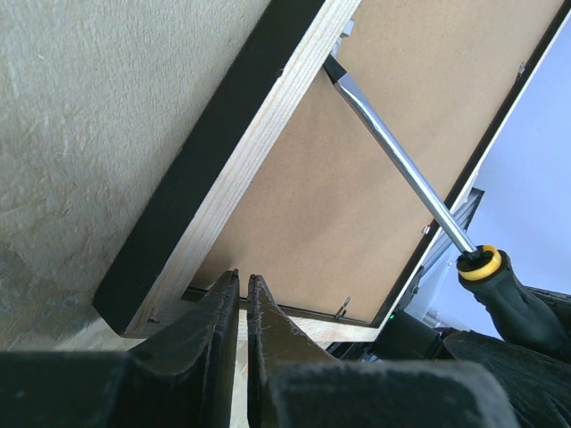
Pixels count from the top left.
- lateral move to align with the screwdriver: 11.3 centimetres to the right
